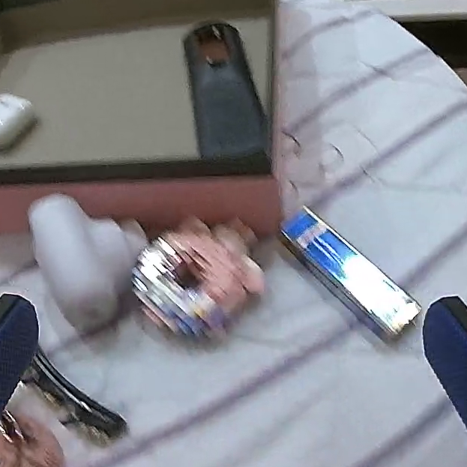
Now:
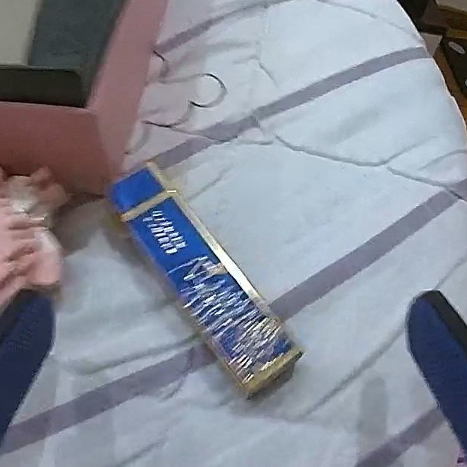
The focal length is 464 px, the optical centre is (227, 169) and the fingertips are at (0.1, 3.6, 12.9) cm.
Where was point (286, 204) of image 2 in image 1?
[395, 222]
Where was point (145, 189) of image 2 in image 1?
[307, 224]
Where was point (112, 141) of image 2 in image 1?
[281, 196]
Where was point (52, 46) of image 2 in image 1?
[217, 141]
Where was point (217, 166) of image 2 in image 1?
[345, 205]
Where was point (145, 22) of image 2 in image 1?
[280, 114]
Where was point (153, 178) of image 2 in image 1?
[311, 216]
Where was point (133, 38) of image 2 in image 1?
[278, 127]
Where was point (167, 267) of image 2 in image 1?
[332, 270]
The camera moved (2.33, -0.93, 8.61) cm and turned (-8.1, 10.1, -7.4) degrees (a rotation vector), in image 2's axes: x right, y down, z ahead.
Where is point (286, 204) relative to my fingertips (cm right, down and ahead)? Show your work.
Match in image 1: (395, 222)
Lens distortion: too large to triangulate
Estimated depth ≈ 16.0 cm
Right of the camera = (x − centre x) × depth ÷ focal length = (286 − 227) × 16.0 ÷ 464 = 2.0 cm
Down from the camera = (y − centre y) × depth ÷ focal length = (204 − 169) × 16.0 ÷ 464 = 1.2 cm
From the fingertips = (right, down, depth) − fingertips = (2.0, 1.2, 16.0) − (0.1, 3.6, 12.9) = (1.9, -2.4, 3.1) cm
Between the fingers? no
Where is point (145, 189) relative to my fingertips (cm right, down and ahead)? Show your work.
Match in image 1: (307, 224)
Lens distortion: small
Without the rotation = (307, 224) rotated by (8.1, -10.1, 7.4) degrees = (221, 162)
Parallax in x = 221 − 145 = 76 px
Pixels from centre = 221 − 227 = -6 px
Depth = (focal length × move right − pixels from centre × move ahead) ÷ parallax = (464 × 2.33 − (-6) × 8.61) ÷ 76 = (1081.12 − (-51.66)) ÷ 76 = 1132.78 ÷ 76 = 14.9 cm
Right of the camera = (x − centre x) × depth ÷ focal length = (145 − 227) × 14.9 ÷ 464 = -2.6 cm
Down from the camera = (y − centre y) × depth ÷ focal length = (189 − 169) × 14.9 ÷ 464 = 0.6 cm
From the fingertips = (right, down, depth) − fingertips = (-2.6, 0.6, 14.9) − (0.1, 3.6, 12.9) = (-2.7, -3.0, 2.0) cm
Between the fingers? no
